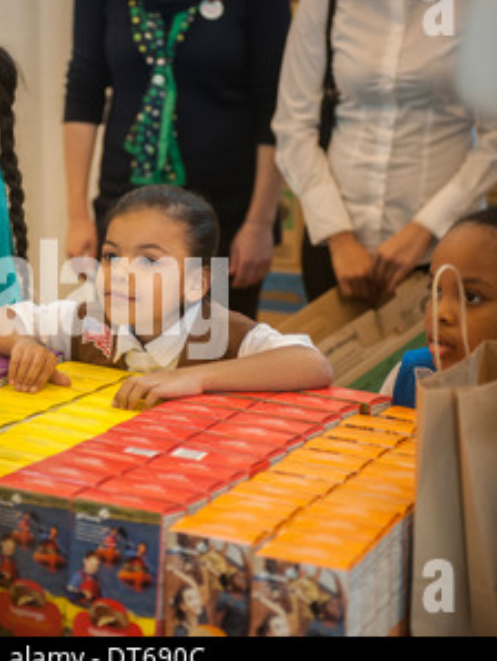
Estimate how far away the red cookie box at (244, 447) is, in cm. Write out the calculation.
Endpoints: (187, 440), (286, 453)
Real size ≈ 13.4 cm
Size in the image = √((286 − 187)² + (453 − 440)²) = 100 px
Focal length ≈ 1160 px
Distance from the camera = focal length × real size / size in the image = 1160 × 13.4 / 100 = 155.4 cm
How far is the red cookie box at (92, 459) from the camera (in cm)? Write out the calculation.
Endpoints: (38, 463), (146, 457)
Real size ≈ 13.4 cm
Size in the image = √((146 − 38)² + (463 − 457)²) = 108 px
Distance from the camera = focal length × real size / size in the image = 1160 × 13.4 / 108 = 143.9 cm
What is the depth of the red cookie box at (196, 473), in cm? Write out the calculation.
Endpoints: (147, 463), (243, 479)
Real size ≈ 12.0 cm
Size in the image = √((243 − 147)² + (479 − 463)²) = 97 px
Distance from the camera = focal length × real size / size in the image = 1160 × 12.0 / 97 = 143.5 cm
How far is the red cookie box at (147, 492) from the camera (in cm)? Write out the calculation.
Endpoints: (96, 488), (209, 499)
Real size ≈ 12.9 cm
Size in the image = √((209 − 96)² + (499 − 488)²) = 114 px
Distance from the camera = focal length × real size / size in the image = 1160 × 12.9 / 114 = 131.3 cm
